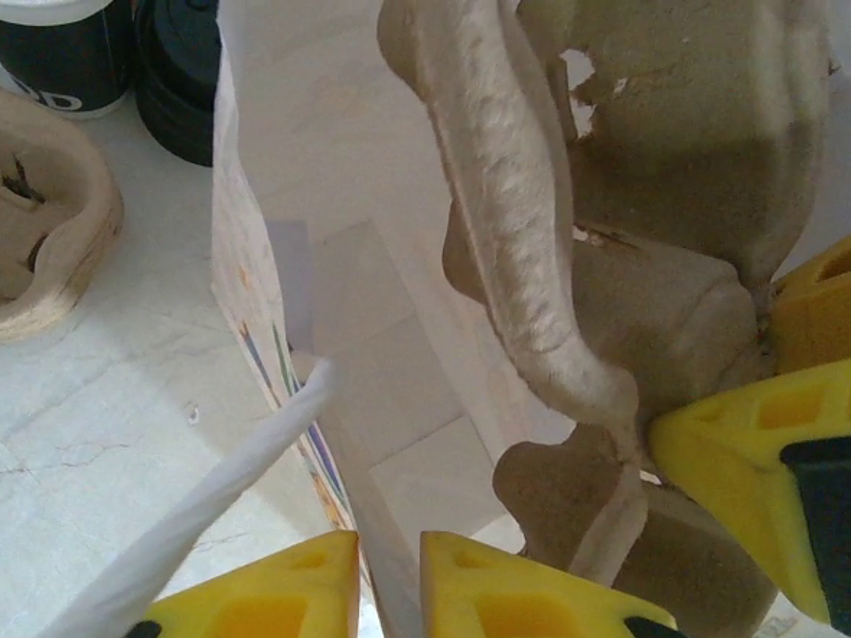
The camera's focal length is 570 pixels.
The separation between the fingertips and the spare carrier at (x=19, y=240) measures 27.9 cm.
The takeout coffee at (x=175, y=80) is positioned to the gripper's left.
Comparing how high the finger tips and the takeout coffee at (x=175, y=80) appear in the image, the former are lower.
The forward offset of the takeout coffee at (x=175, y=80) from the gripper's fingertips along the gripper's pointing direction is 24.4 cm.
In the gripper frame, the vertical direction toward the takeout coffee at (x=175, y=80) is up.
